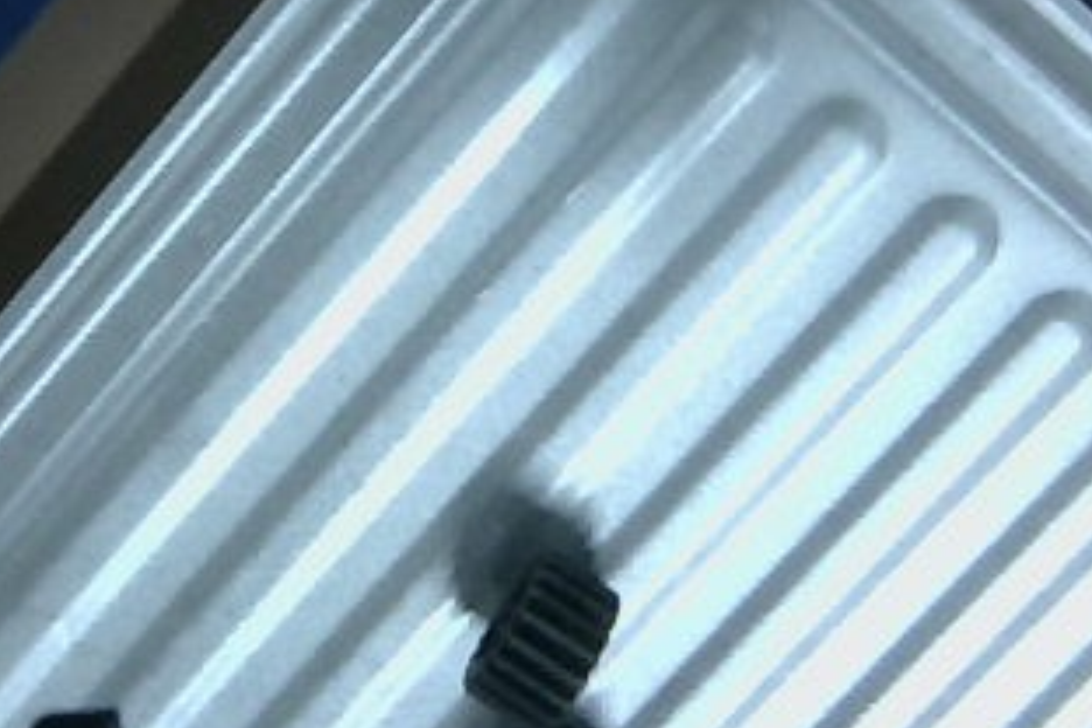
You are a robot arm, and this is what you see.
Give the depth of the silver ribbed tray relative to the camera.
216 millimetres
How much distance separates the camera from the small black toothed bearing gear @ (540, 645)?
216 millimetres
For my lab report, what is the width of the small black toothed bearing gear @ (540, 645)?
14 millimetres
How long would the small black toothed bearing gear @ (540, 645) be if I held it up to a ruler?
21 millimetres
